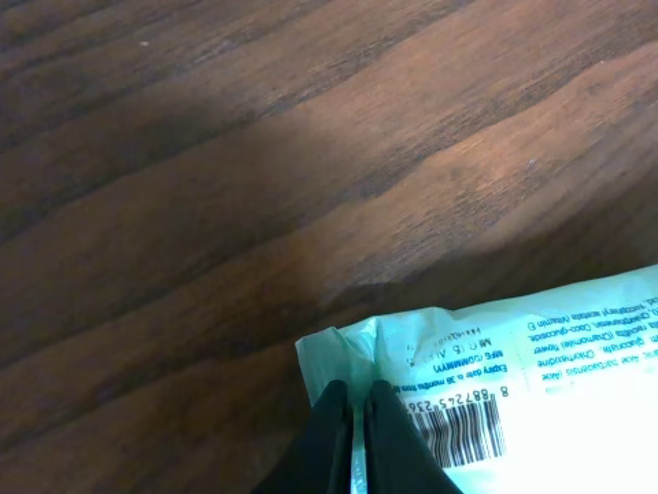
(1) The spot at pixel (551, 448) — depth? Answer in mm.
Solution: approximately 80 mm
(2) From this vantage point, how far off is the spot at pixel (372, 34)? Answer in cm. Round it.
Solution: approximately 10 cm
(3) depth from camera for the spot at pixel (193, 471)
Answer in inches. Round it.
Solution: approximately 4 in
